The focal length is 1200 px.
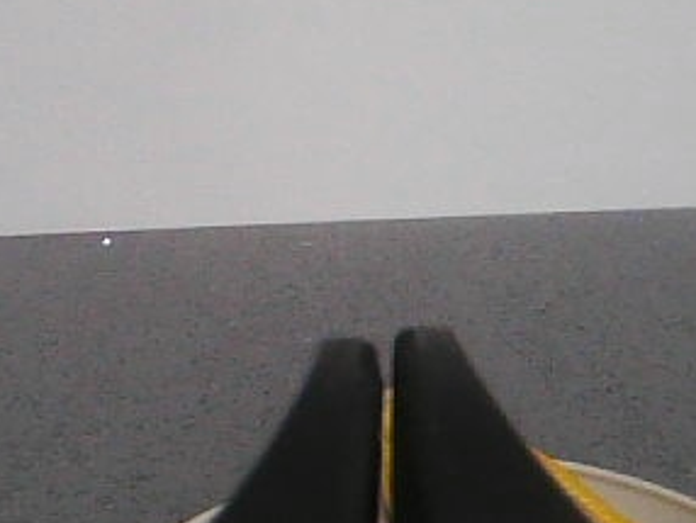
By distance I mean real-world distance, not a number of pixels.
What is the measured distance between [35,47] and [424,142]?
213mm

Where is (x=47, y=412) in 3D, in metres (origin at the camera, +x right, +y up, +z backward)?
(-0.117, -0.058, -0.481)

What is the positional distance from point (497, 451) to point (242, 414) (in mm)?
387

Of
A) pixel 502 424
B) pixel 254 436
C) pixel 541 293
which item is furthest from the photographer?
pixel 541 293

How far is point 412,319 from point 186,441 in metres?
0.132

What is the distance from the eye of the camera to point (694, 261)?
1.946ft

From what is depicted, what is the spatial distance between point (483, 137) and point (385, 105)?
0.184ft

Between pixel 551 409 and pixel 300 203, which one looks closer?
pixel 551 409

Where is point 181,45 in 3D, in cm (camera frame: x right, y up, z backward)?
(-8.8, 11.3, -62.0)

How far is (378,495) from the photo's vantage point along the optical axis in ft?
0.304

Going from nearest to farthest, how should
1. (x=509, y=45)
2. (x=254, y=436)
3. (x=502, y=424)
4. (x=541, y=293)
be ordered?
(x=502, y=424) → (x=254, y=436) → (x=541, y=293) → (x=509, y=45)

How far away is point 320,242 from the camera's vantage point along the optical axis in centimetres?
63.9

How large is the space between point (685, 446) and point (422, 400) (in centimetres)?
36.1

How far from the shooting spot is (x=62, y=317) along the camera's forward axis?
56.6 cm

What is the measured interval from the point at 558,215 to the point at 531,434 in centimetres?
23.4

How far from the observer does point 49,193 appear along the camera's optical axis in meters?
0.662

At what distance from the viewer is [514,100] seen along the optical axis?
2.118 feet

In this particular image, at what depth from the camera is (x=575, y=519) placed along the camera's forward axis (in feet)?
0.276

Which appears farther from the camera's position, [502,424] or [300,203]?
[300,203]

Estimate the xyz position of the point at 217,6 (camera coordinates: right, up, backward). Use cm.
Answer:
(-6.8, 13.2, -61.3)

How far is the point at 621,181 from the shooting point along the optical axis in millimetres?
667

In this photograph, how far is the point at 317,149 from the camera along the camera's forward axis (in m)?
0.658

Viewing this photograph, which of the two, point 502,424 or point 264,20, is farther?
point 264,20
